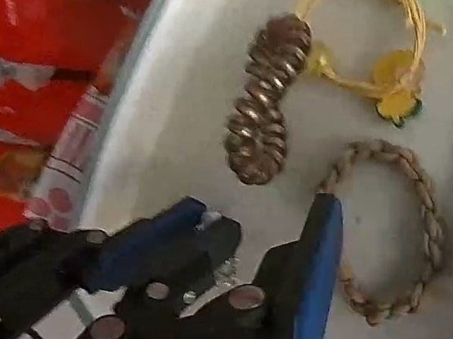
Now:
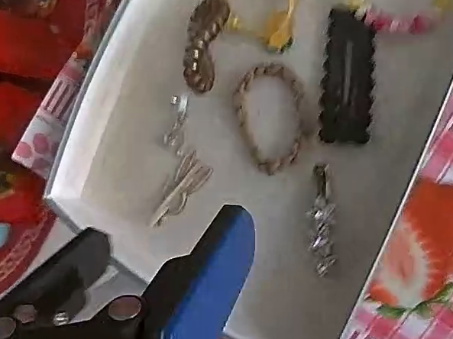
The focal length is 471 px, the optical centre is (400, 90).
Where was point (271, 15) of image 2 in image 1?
[384, 56]
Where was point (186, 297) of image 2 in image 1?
on the gripper
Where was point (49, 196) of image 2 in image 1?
hidden
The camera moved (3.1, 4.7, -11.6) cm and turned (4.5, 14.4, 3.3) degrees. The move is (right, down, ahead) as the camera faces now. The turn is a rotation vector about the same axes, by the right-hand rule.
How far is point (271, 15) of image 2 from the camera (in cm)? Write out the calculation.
Same point in image 1: (384, 56)
Lens distortion: too large to triangulate
Estimated depth ≈ 27.5 cm
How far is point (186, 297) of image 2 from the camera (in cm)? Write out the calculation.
Same point in image 1: it moves with the camera, so can't triangulate
Estimated depth ≈ 7.8 cm
